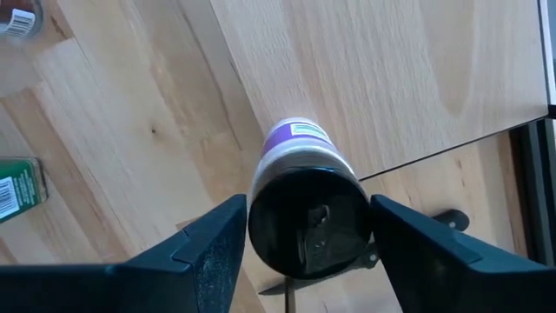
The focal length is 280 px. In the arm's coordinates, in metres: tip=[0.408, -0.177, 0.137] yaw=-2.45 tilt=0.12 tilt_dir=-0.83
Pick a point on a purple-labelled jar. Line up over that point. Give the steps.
Purple-labelled jar: at (297, 148)
Going straight down, the gripper lands at: (310, 205)
Gap right in the picture ~ -0.005 m
Gap up in the picture ~ 0.019 m
Picture right, in the arm's axes = (cos(yaw), sin(yaw)) = (cos(-2.45), sin(-2.45)) = (-0.770, -0.638)
Picture up, in the arm's axes = (-sin(yaw), cos(yaw)) = (0.638, -0.770)
Move = gap right * picture right + gap up * picture up = -0.005 * (-0.770, -0.638) + 0.019 * (0.638, -0.770) = (0.016, -0.011) m
Goal = tip + move = (0.408, -0.177) + (0.016, -0.011) = (0.424, -0.188) m
Length of the move = sqrt(0.016**2 + (-0.011)**2) = 0.019 m
Already lined up (within 0.02 m)? 0.019 < 0.02, so yes
